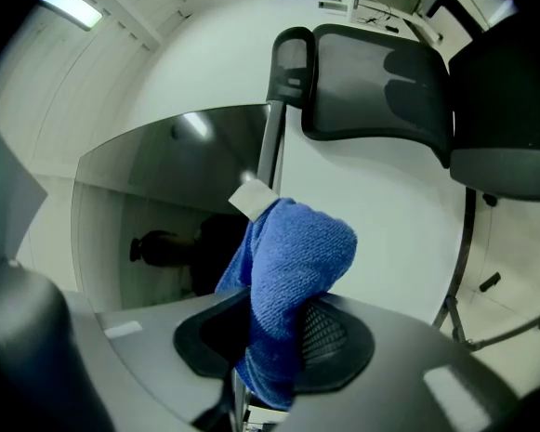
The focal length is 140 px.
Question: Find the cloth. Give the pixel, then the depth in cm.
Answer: column 294, row 266, 8.3 cm

